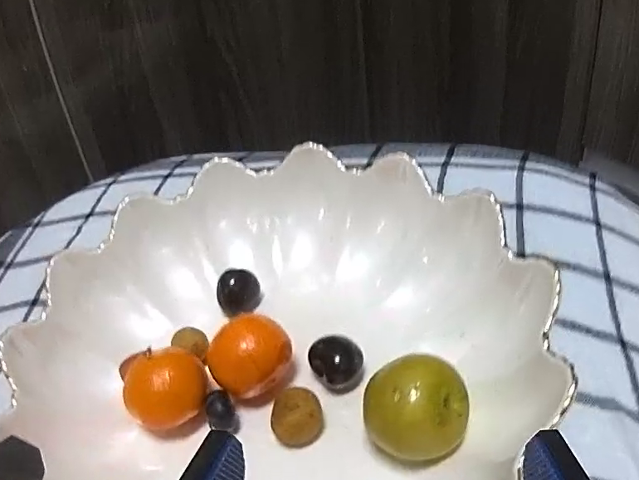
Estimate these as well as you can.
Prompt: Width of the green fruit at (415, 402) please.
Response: 47 mm

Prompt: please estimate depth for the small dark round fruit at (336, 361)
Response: 255 mm

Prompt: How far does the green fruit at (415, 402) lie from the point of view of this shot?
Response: 211 mm

